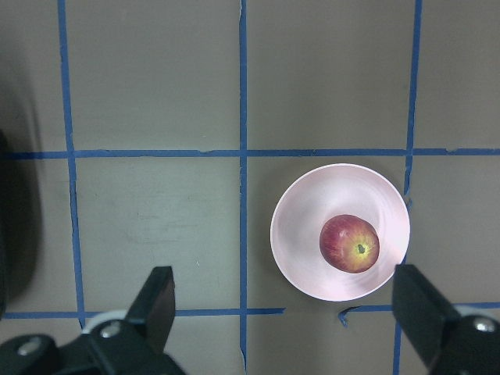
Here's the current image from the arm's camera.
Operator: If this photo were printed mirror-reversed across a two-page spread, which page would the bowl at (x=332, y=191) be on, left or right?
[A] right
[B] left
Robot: B
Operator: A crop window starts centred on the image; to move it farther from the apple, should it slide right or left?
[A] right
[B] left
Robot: B
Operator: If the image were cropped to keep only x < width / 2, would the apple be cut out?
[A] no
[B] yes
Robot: B
